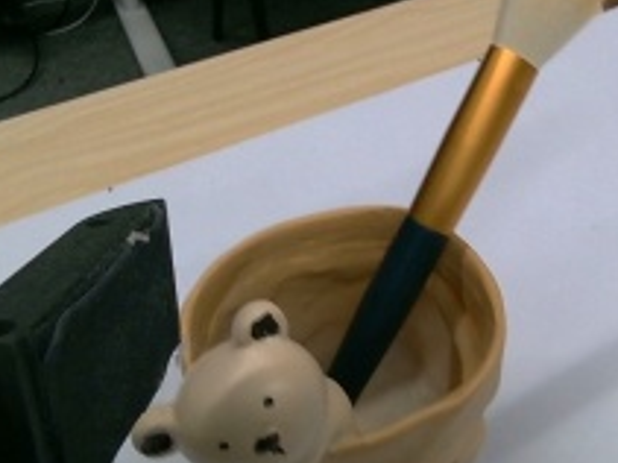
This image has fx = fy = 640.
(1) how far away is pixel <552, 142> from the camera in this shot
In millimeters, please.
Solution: around 289mm
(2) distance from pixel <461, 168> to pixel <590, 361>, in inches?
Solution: around 4.3in
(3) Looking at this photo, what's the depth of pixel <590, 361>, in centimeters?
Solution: around 21.6cm
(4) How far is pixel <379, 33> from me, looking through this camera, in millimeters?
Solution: around 395mm
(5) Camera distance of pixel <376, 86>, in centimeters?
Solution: around 36.1cm
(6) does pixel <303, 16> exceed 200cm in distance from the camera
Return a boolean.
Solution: false
